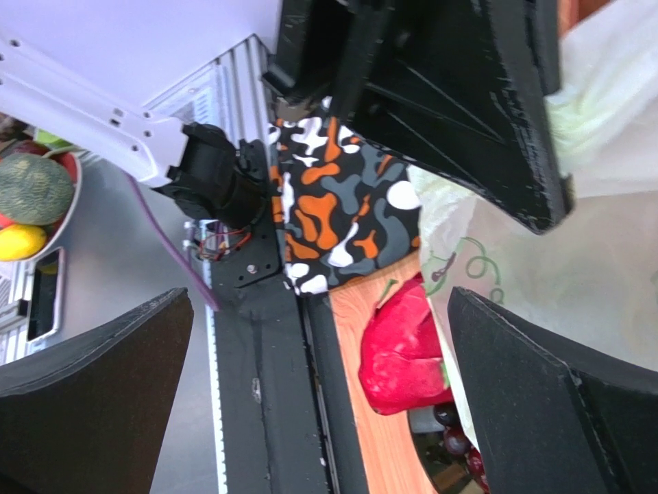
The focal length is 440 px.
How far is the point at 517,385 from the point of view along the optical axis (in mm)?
101

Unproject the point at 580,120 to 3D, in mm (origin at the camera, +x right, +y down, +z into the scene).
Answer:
(74, -37, 130)

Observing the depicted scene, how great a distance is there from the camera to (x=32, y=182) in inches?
26.60

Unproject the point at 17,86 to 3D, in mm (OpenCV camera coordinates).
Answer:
(-238, -122, 329)

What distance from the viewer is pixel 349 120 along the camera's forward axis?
0.150 metres

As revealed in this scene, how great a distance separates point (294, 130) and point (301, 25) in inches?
16.58

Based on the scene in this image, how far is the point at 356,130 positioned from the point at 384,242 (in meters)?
0.283

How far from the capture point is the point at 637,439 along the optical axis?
0.062m

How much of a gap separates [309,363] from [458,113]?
37.3cm

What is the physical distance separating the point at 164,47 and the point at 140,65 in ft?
0.180

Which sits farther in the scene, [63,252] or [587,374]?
[63,252]

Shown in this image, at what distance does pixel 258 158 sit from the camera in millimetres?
583

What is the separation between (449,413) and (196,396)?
312 millimetres

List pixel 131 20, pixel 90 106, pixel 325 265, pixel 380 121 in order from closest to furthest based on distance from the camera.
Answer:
pixel 380 121
pixel 90 106
pixel 325 265
pixel 131 20

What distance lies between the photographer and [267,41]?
0.687m

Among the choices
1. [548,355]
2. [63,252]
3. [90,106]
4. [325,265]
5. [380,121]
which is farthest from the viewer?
[63,252]

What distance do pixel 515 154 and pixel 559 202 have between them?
2.4 centimetres

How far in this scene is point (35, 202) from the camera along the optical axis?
0.682 m

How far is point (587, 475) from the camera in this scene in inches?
2.88

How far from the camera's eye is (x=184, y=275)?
59.1 cm

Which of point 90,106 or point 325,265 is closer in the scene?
point 90,106

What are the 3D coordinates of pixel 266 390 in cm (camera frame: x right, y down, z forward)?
(-6.7, 15.4, 47.3)
